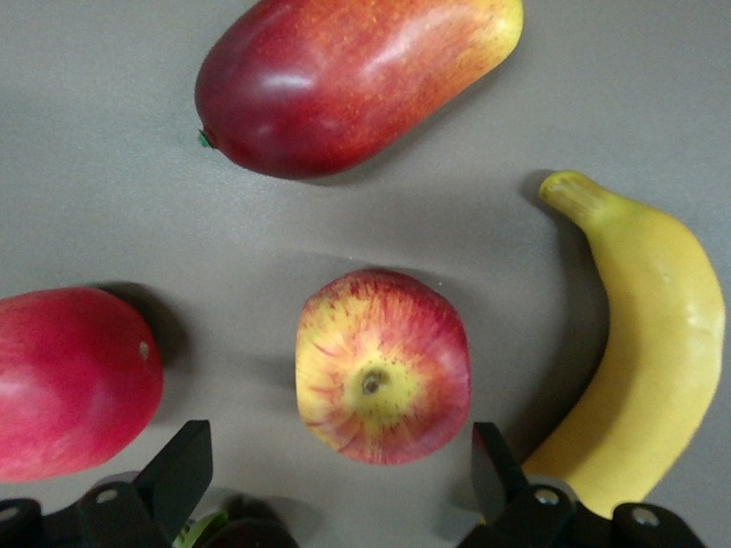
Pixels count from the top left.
To slide the banana at pixel column 651, row 367 toward the centre of the photo, which side of it should I push, left or right? -> right
Reading the image from right to left, which do you come to first, the banana at pixel column 651, row 367 or the apple at pixel column 383, row 367? -> the banana
Reading this image like a line of Arabic text, which would you reach first, the mango at pixel column 354, row 79 or the round fruit at pixel column 67, row 394? -> the mango
If one arm comes in from the left edge of the photo and another from the right, which arm is farther from the round fruit at pixel column 67, row 394, left or right? -> right
